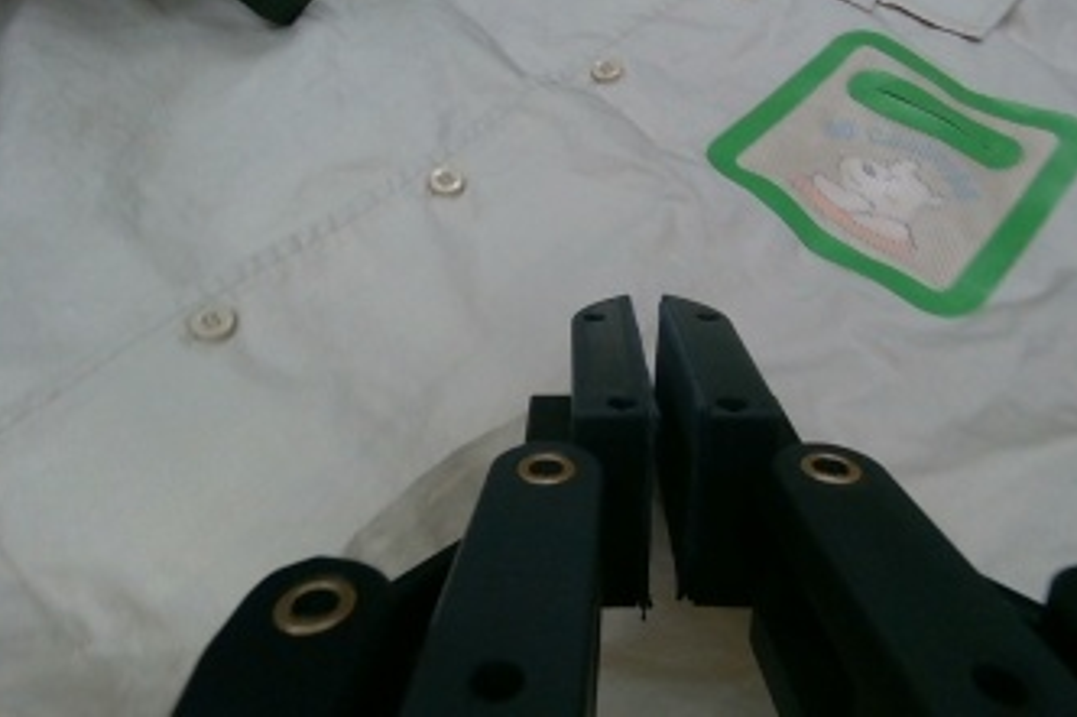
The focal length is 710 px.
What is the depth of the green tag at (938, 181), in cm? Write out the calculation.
Real size: about 9.3 cm
Opposite edges: (770, 94), (1035, 232)
Apparent size = sqrt((1035 - 770)^2 + (232 - 94)^2) = 299 px
Distance = focal length * real size / apparent size = 710 * 9.3 / 299 = 22.1 cm
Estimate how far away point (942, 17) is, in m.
0.266
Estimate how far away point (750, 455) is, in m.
0.078
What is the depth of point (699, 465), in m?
0.079
